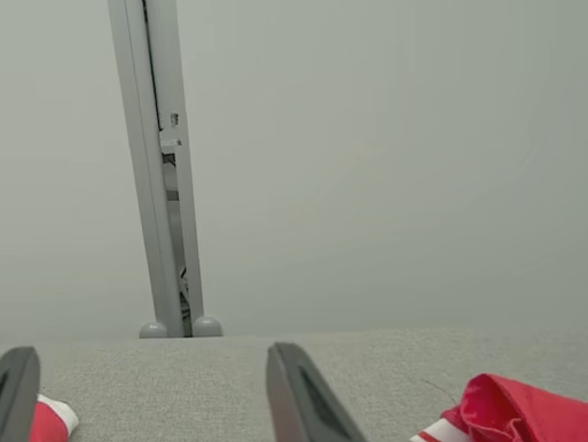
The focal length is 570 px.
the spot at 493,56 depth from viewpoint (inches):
25.7
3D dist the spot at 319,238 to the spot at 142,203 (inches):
8.5
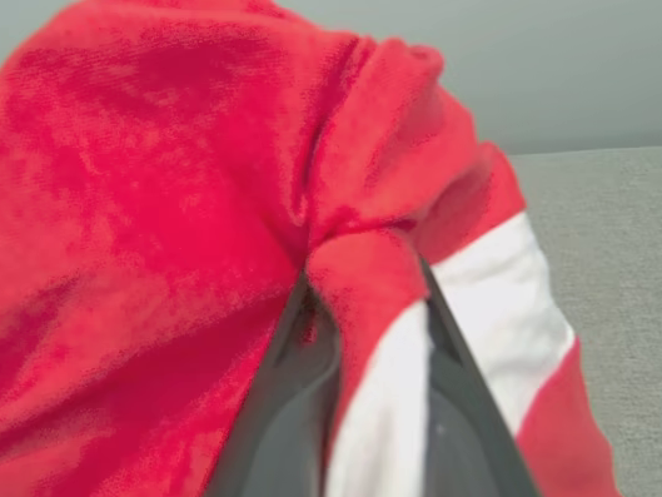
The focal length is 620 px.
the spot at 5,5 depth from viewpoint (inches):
22.6
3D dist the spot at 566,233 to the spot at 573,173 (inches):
2.4
